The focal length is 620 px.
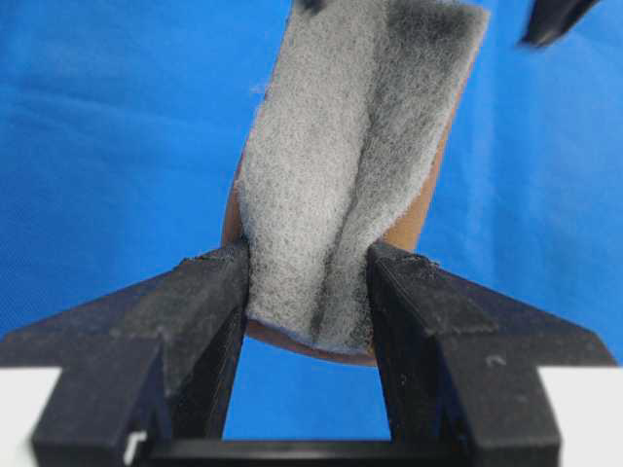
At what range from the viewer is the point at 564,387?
0.076m

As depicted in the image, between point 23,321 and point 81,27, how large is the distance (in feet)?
0.519

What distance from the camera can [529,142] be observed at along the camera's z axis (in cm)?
33.4

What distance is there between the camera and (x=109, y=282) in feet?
0.961

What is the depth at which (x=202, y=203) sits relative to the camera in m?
0.309

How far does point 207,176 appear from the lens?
12.33 inches

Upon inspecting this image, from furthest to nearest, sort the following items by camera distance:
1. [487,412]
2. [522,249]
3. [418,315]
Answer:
[522,249] → [418,315] → [487,412]

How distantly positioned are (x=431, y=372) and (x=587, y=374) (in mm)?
22

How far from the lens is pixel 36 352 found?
0.292 ft

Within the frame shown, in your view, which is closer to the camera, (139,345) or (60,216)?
(139,345)

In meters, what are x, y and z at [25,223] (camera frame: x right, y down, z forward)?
(-0.132, -0.003, 0.297)

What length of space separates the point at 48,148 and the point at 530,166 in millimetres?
250

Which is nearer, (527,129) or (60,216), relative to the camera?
(60,216)

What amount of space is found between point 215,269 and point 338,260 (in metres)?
0.035

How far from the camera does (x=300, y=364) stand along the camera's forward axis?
28.9 cm

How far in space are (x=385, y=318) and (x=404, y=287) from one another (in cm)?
1.4

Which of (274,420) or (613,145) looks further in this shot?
(613,145)

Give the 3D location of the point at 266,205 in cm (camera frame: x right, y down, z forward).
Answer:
(-0.8, -0.6, 14.7)

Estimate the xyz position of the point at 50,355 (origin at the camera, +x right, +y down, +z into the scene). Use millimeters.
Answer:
(-36, 18, 89)

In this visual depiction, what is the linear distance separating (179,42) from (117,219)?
104 mm

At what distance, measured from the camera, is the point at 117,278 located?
11.57 inches

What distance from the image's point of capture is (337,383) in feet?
0.945

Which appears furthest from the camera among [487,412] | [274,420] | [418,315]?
[274,420]
